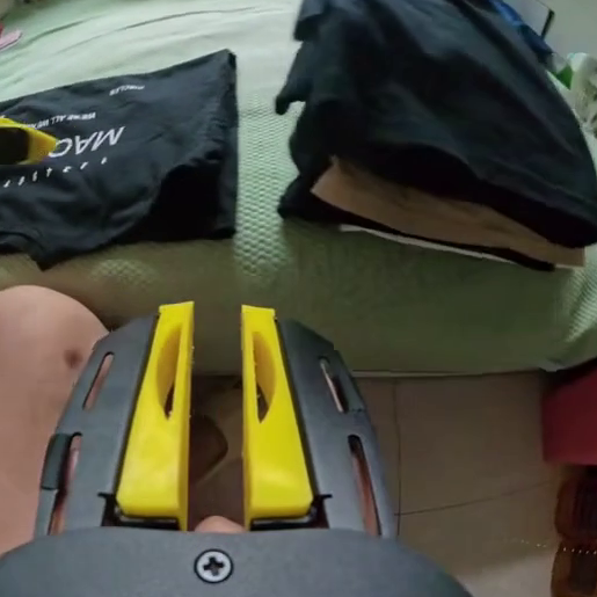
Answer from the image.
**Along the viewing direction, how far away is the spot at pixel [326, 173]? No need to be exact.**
24 cm.

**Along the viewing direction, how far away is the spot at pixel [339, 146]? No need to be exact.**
20 cm.

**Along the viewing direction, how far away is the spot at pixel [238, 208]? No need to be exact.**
29 cm.

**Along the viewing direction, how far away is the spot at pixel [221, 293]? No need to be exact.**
28 cm.

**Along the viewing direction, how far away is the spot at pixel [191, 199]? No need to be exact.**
27 cm.

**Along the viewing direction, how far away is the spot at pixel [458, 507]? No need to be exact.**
61 cm.

